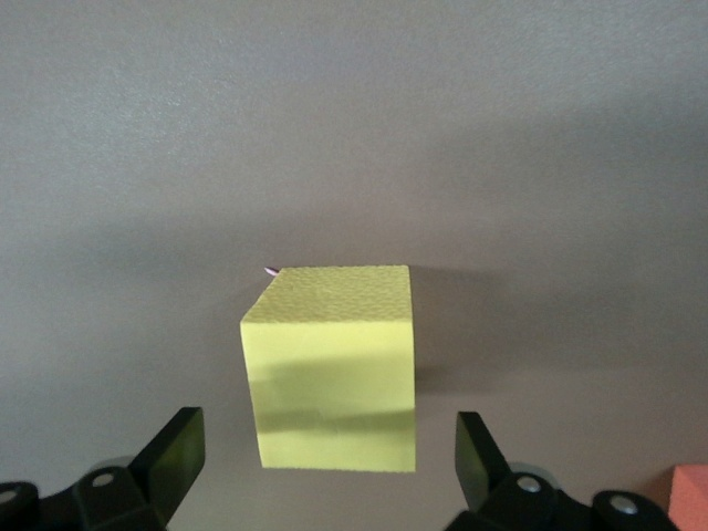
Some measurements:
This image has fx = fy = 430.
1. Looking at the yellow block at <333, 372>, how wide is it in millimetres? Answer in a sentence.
My estimate is 58 mm.
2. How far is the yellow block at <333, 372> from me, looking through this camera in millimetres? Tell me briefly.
146 mm.
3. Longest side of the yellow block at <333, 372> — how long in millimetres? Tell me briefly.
Probably 83 mm.
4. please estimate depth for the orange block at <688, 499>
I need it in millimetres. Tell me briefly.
208 mm.
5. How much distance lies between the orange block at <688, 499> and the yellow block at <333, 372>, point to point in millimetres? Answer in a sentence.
They're about 196 mm apart.
